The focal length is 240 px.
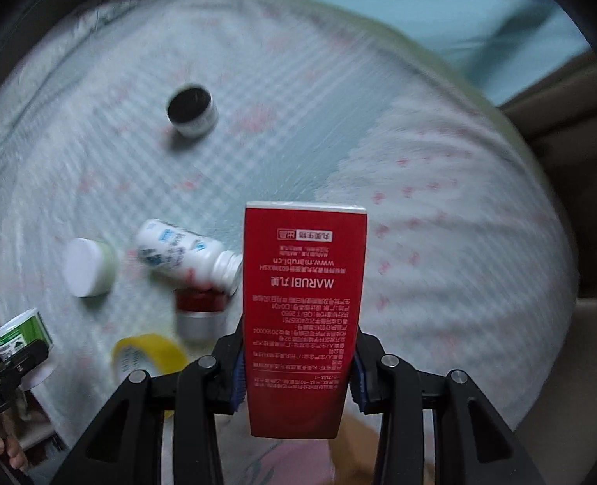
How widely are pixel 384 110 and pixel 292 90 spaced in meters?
0.12

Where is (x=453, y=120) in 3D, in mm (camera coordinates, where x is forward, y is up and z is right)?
(267, 183, 230)

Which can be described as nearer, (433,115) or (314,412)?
(314,412)

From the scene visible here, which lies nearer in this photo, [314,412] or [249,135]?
[314,412]

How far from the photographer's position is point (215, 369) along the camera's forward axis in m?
0.07

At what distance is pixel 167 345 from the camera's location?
0.697 ft

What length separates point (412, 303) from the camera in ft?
0.78

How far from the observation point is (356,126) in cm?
26.3

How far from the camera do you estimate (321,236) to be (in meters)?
0.08

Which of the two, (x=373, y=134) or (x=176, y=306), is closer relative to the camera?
(x=176, y=306)

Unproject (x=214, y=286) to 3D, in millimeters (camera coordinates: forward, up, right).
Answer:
(209, -41, -77)

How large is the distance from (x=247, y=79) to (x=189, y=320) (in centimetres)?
30.8

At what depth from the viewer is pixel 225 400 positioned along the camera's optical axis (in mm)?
62

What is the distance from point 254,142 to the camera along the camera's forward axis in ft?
0.84

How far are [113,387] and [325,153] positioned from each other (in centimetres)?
41.5

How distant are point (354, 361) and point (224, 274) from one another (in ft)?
0.51

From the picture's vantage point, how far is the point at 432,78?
0.28m

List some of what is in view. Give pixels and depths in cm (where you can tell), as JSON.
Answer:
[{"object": "green tub", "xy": [21, 334]}, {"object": "red carton", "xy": [303, 301], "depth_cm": 8.0}, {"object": "yellow tape roll", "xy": [147, 355]}, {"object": "red-capped silver jar", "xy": [200, 311], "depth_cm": 20.0}, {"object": "tipped white pill bottle", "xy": [182, 256], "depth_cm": 20.4}, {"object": "black-lidded jar", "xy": [192, 110], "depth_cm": 22.3}]
